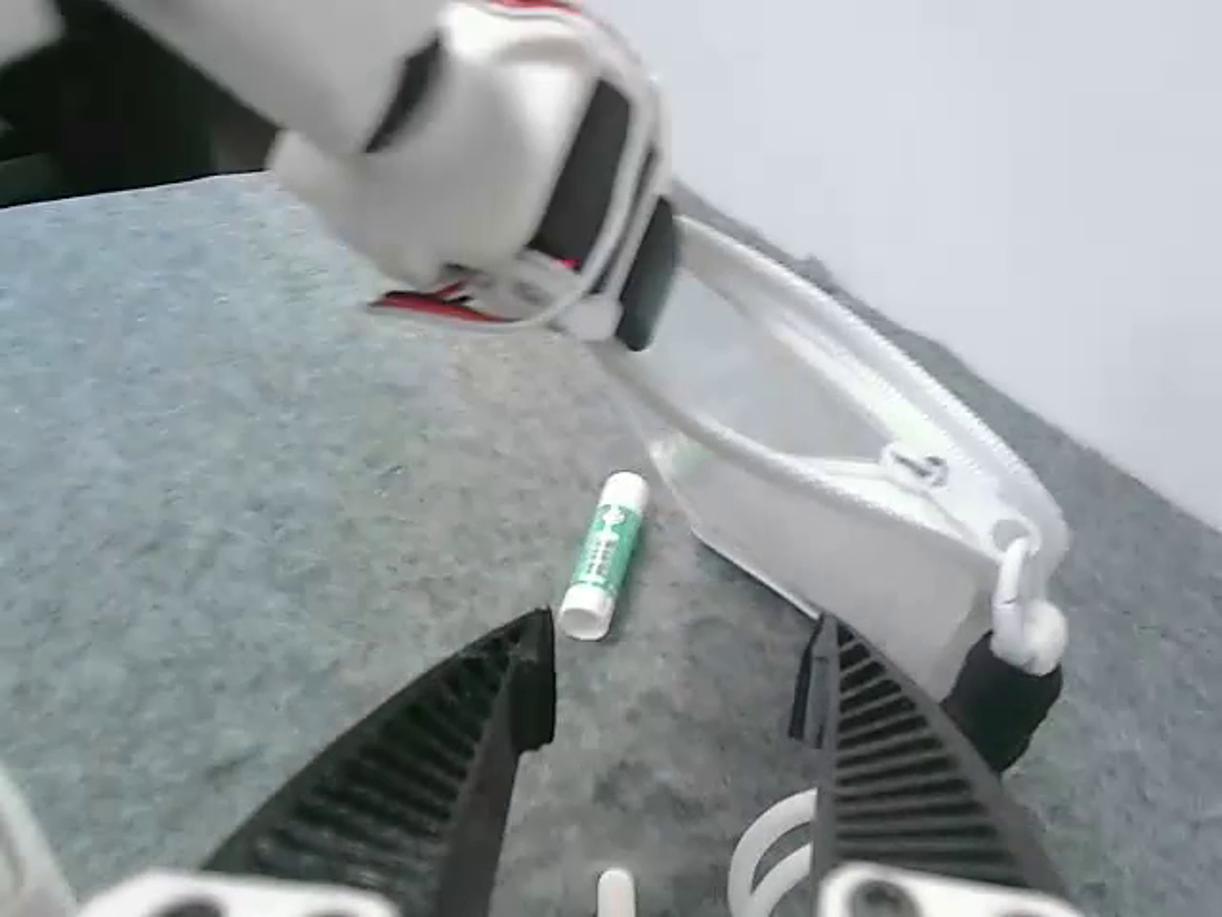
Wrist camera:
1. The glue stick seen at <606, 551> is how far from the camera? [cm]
approx. 36.5 centimeters
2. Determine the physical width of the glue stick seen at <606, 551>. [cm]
approx. 2.2 centimeters
